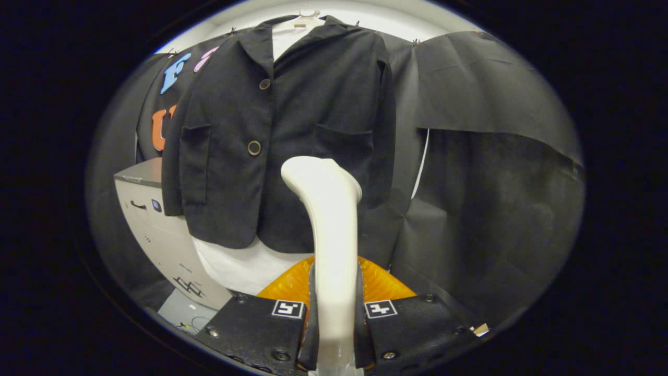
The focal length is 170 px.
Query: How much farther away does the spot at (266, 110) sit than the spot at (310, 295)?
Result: 0.137m
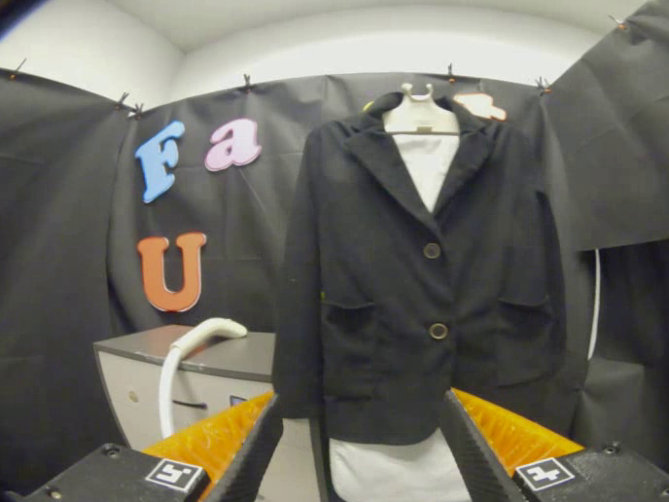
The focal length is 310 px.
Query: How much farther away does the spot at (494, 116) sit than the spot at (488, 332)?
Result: 0.524m
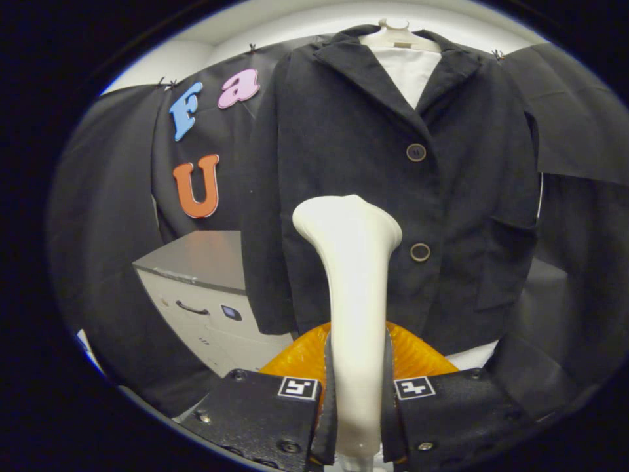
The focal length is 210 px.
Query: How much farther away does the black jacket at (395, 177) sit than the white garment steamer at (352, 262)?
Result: 0.093m
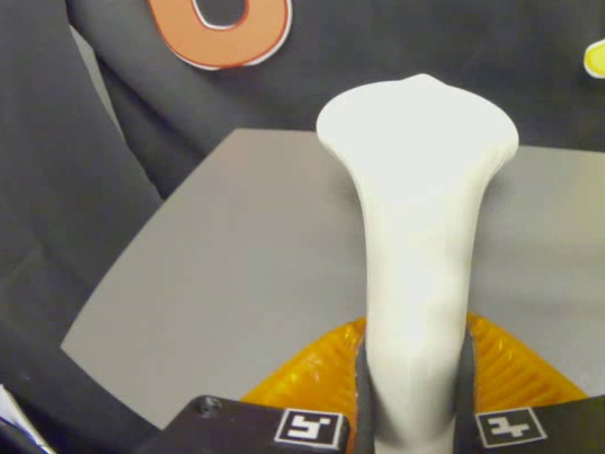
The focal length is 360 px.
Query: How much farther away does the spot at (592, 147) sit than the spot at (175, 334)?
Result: 0.166m
